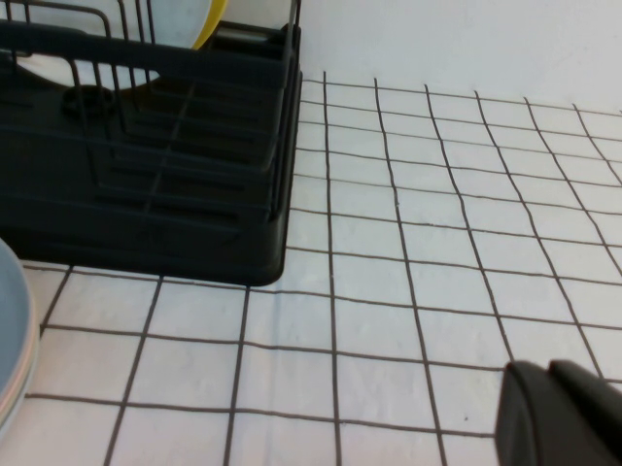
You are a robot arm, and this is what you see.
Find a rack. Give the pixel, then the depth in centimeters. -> column 146, row 165, 40.4 cm
